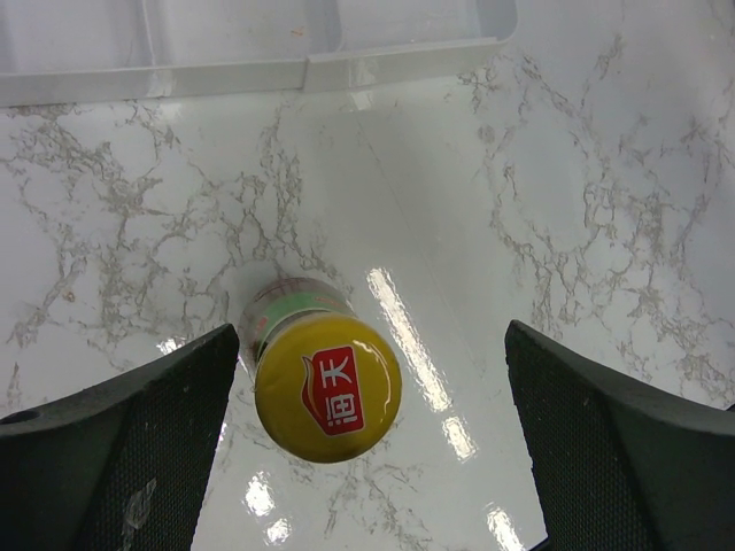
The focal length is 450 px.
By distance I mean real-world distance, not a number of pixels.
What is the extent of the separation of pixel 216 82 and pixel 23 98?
0.101 meters

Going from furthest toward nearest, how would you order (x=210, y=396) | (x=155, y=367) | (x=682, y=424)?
(x=210, y=396), (x=155, y=367), (x=682, y=424)

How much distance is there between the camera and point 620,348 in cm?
33.8

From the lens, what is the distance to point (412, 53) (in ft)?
0.849

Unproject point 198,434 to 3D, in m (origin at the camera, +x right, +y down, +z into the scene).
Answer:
(-0.047, 0.042, 0.118)

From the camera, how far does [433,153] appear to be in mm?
305

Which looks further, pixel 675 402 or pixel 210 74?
pixel 210 74

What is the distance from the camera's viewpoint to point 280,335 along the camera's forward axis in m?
0.100

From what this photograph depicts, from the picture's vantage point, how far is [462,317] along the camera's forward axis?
1.013 feet

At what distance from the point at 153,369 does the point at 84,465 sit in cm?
3.4

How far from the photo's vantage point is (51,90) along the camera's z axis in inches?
9.23

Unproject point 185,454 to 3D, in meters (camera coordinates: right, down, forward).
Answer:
(-0.047, 0.044, 0.111)

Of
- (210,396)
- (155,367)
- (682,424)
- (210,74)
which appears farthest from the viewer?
(210,74)

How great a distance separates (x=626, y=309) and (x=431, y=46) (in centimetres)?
23.8

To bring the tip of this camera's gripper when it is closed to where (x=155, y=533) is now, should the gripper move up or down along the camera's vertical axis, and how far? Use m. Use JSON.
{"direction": "down", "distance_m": 0.037}

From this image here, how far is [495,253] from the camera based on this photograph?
0.315m

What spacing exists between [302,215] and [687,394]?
329 mm

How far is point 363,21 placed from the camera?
0.291 metres

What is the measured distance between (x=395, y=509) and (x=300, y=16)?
1.063ft

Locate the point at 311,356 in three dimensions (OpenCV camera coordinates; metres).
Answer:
(-0.013, 0.017, 0.096)

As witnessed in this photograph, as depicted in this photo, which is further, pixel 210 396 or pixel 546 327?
pixel 546 327

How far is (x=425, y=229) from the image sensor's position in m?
0.303

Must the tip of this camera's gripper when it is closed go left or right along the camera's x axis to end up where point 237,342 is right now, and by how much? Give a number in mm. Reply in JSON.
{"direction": "left", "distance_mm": 45}

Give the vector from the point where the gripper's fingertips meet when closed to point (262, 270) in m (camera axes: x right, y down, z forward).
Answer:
(-0.067, -0.023, 0.129)

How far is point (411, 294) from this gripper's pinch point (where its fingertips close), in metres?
0.154

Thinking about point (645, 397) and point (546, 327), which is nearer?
point (645, 397)

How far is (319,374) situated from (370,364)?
11 millimetres
